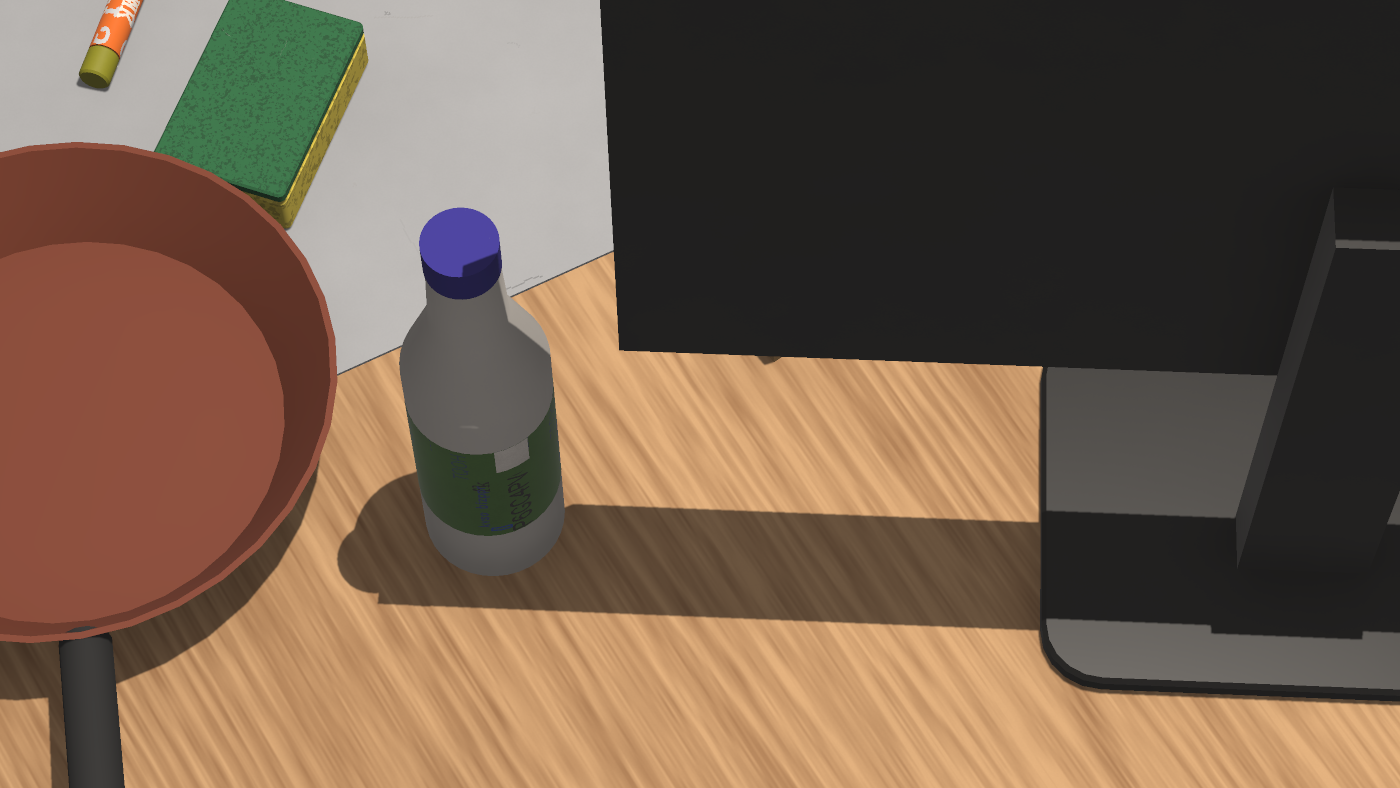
Question: Could you estimate how far the bottle seen at [480, 406] is from the camera? Use meters. Just the number.
Answer: 1.36

Question: So how far away from us is the sponge seen at [268, 99] in this picture? Use meters. Just the number.
Answer: 1.57

Question: Which one is farther, camera-wise: the surface at [1305, 88] or the surface at [1225, 546]?
Answer: surface at [1225, 546]

Question: So how far is the bottle seen at [480, 406] from the sponge seen at [268, 99]? Use meters. Just the number.
Answer: 0.27

Question: Not the pixel distance, the real one: how far is the surface at [1225, 546] from the surface at [591, 89]? Use meters. Just the number.
Answer: 0.36

Question: What's the distance from my viewpoint to the surface at [1198, 589]? Use meters. Just the number.
Answer: 1.48

Question: Say how far the surface at [550, 202] is from the surface at [1198, 589]. Use meters. Just the number.
Answer: 0.34

Question: Estimate the real-world distance between the surface at [1305, 88] and the surface at [471, 695]. Use meters. Just the number.
Answer: 0.47

